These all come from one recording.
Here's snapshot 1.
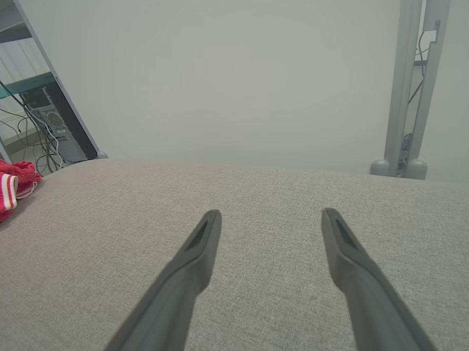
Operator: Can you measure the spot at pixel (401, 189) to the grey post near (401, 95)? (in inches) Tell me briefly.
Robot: ~12.0in
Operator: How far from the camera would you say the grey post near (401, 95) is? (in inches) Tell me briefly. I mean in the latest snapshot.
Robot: I'd say 18.0in.
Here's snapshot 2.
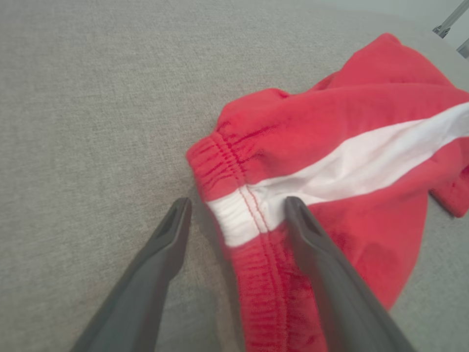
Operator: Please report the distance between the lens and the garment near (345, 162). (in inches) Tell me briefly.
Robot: It's about 4.8in away.
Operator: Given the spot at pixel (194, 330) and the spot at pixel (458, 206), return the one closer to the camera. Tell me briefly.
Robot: The spot at pixel (194, 330) is nearer.
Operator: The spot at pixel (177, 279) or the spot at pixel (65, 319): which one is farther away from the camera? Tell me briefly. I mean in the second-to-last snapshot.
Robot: The spot at pixel (65, 319).
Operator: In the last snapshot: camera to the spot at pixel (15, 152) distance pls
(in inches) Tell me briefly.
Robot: It's roughly 4.7in from the lens.
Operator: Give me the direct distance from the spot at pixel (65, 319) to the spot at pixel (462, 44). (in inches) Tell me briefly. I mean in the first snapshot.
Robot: They're about 24.9in apart.
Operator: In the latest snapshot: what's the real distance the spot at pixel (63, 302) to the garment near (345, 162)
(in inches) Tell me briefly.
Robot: Estimated: 5.6in.
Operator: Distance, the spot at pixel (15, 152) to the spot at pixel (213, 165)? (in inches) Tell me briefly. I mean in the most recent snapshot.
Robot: 4.0in
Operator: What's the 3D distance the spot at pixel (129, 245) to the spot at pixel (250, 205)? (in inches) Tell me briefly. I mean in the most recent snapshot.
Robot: 2.4in or so.
